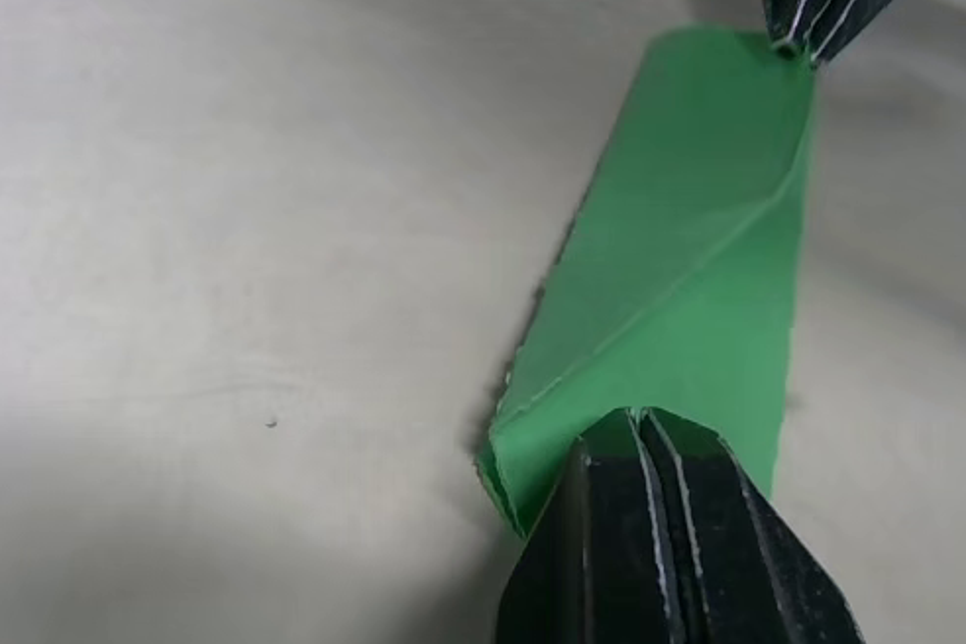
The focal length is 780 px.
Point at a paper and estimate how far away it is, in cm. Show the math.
Pixel: (686, 252)
Edge pixels: (548, 274), (793, 302)
Size in the image = √((793 − 548)² + (302 − 274)²) = 247 px
Physical size ≈ 4.0 cm
Depth = focal length × physical size ÷ size in the image = 780 × 4.0 ÷ 247 = 12.6 cm
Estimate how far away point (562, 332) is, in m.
0.109
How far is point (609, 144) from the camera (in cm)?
13.5
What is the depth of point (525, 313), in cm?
11.0
